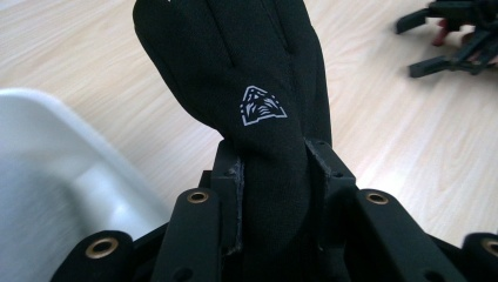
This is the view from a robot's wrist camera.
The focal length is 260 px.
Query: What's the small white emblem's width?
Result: 1.3 centimetres
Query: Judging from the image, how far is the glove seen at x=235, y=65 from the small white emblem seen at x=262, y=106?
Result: 1.9 centimetres
